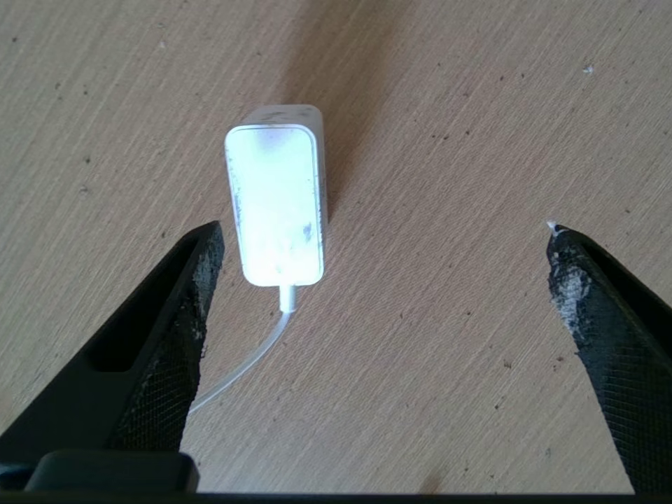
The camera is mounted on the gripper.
Taking depth into account, the desk at (529, 104) and the spot at (231, 472) are 22.6 cm apart.
The estimated depth of the spot at (565, 111) from the camera is 20.4 cm.
The z-distance from the camera to the spot at (379, 294) is 21.3 cm.
Along the camera's viewing axis, the spot at (525, 133) is 20.5 cm out.
